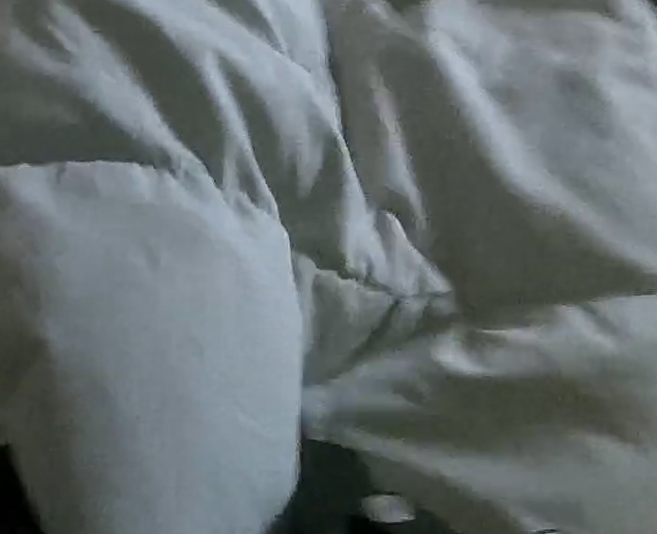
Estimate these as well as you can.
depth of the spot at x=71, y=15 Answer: 98 millimetres
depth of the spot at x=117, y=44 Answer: 102 millimetres
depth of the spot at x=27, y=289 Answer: 82 millimetres
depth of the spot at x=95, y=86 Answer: 97 millimetres
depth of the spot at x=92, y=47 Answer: 98 millimetres
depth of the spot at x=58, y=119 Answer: 94 millimetres
